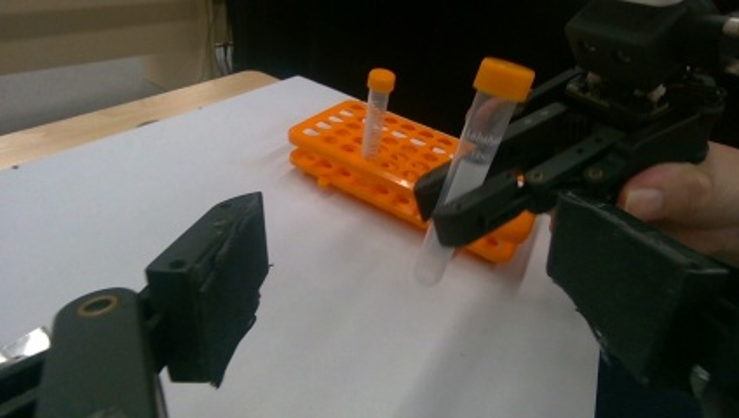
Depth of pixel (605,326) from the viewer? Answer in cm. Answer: 8.1
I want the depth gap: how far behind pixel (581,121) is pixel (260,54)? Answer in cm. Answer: 121.2
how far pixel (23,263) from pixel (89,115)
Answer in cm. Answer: 27.8
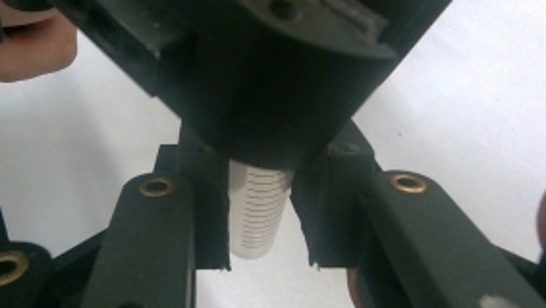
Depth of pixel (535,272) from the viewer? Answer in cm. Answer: 6.8
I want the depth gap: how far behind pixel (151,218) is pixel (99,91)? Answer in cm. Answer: 20.2
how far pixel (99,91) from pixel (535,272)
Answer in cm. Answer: 26.0
